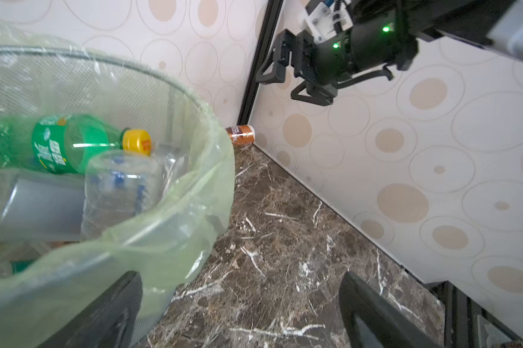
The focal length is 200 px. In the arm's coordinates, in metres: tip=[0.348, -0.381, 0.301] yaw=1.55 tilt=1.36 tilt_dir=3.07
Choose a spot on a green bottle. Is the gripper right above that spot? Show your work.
Green bottle: pixel (74, 142)
Where the gripper would land: below the picture
Offset right in the picture ≈ -0.151 m
Offset up in the picture ≈ 0.123 m
Picture right, in the arm's axes = (cos(yaw), sin(yaw)) = (cos(1.55), sin(1.55)) = (0.021, 1.000)
Picture up, in the arm's axes = (-sin(yaw), cos(yaw)) = (-1.000, 0.021)
Move = offset right × picture right + offset up × picture up = -0.151 × (0.021, 1.000) + 0.123 × (-1.000, 0.021) = (-0.126, -0.148) m
Goal = tip + move = (0.348, -0.381) + (-0.126, -0.148) = (0.222, -0.529) m
Distance to move = √((-0.126)² + (-0.148)²) = 0.194 m
Lined up (within 0.02 m)? 0.194 ≥ 0.02, so no
